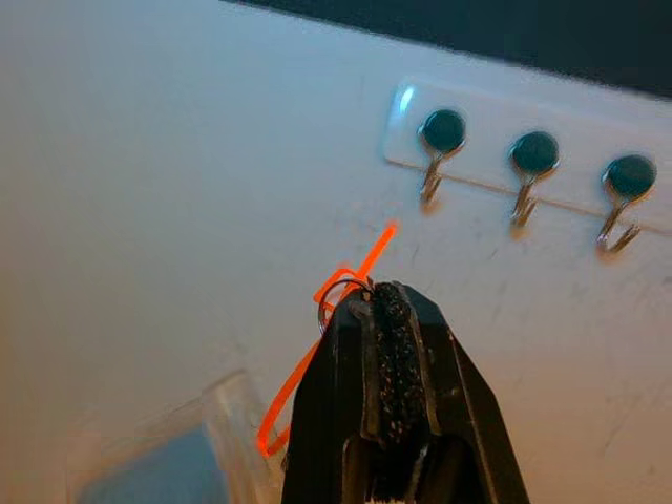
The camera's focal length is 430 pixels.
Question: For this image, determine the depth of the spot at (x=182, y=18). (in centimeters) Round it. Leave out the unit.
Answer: 22

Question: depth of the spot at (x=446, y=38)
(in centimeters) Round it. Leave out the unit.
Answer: 21

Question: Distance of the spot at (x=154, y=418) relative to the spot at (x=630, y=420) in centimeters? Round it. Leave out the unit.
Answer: 23

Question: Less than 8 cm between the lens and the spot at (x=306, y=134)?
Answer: Nope

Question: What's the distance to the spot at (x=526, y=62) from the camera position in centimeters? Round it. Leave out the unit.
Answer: 20

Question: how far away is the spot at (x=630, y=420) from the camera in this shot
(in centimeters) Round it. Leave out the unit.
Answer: 19

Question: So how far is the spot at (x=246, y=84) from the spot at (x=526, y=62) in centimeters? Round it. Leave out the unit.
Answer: 14

